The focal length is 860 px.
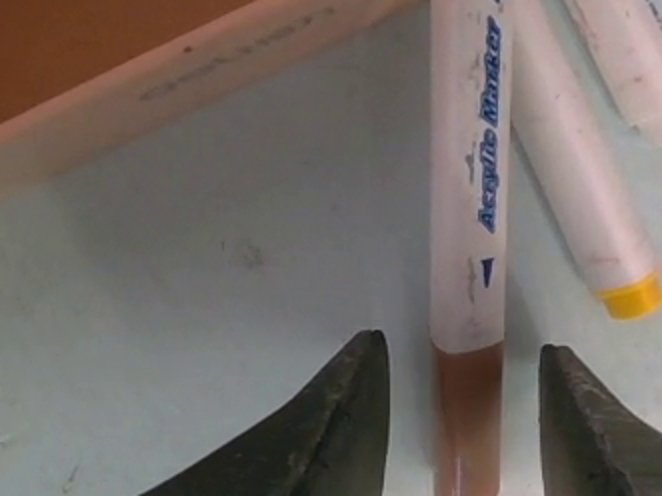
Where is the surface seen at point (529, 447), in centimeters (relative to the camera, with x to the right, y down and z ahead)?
(3.7, 3.7, 15.5)

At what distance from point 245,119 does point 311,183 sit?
16 millimetres

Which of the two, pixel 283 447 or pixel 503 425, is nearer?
pixel 283 447

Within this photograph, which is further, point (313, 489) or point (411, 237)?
point (411, 237)

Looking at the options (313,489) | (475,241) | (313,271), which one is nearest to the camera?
(313,489)

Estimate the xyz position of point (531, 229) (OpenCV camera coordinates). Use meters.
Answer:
(0.036, -0.003, 0.150)

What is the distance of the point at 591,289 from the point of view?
0.143m

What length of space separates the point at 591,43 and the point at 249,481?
0.305 ft

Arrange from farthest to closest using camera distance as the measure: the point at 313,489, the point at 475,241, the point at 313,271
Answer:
the point at 313,271
the point at 475,241
the point at 313,489

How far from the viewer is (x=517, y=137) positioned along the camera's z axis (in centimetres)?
14.9

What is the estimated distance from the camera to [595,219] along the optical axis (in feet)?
0.462

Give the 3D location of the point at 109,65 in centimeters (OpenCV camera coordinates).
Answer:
(-3.8, -3.2, 15.7)

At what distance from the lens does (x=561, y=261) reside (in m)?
0.150

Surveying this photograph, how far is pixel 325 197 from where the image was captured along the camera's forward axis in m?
0.155

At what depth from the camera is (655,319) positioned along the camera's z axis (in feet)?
0.487

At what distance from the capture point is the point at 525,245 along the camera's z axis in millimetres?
150

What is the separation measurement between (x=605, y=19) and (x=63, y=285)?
0.107 meters

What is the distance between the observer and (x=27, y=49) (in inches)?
6.25

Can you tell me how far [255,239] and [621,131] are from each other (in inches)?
2.67

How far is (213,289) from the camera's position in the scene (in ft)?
0.528

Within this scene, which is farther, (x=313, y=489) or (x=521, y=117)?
(x=521, y=117)

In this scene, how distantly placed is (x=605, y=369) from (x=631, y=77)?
5.3 cm

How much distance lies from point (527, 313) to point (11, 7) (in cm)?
10.4
